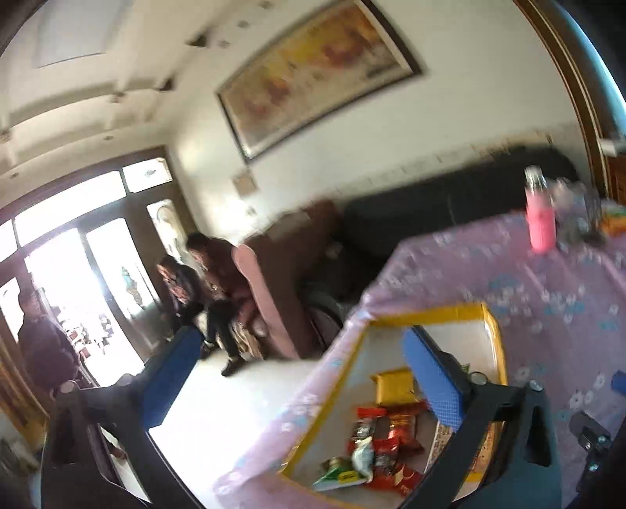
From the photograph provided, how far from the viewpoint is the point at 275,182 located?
7.858 ft

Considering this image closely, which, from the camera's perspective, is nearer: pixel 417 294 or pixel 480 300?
pixel 480 300

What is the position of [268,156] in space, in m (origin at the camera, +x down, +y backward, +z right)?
(-1.018, -2.305, -0.339)

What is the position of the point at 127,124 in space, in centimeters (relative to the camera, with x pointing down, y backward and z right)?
(-173.2, -218.7, -229.9)

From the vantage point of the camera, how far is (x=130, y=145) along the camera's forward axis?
259.9 cm

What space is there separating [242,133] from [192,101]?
1.151 meters

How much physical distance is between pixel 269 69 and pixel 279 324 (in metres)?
2.308

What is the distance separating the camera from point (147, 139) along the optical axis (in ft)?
9.220

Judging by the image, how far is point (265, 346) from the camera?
1.755 m

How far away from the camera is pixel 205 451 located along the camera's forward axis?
3.333ft

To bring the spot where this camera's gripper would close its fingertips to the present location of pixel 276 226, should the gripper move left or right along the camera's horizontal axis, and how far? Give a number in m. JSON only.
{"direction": "left", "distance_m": 0.168}

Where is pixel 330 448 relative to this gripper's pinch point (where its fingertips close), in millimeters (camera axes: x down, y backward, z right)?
(211, -104, 36)

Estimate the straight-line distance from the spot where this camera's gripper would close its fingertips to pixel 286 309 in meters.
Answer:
1.438

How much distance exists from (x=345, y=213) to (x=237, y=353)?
4.851ft

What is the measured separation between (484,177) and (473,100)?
1.971 ft

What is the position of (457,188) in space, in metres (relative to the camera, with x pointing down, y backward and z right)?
(-0.449, -1.318, 1.031)

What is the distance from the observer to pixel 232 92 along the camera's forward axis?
2.167m

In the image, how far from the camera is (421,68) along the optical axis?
1216mm

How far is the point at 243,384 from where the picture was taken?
5.251ft

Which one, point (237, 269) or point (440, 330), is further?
point (237, 269)

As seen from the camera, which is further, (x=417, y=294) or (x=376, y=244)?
(x=376, y=244)

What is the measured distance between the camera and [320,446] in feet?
0.784

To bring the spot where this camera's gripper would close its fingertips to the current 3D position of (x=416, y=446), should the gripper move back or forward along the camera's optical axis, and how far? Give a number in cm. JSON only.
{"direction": "forward", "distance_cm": 5.2}

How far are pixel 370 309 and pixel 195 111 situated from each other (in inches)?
130.44

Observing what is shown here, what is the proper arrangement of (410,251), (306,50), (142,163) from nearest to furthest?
1. (410,251)
2. (306,50)
3. (142,163)

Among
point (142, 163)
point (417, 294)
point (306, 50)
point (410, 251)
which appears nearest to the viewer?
point (417, 294)

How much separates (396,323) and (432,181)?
1.408m
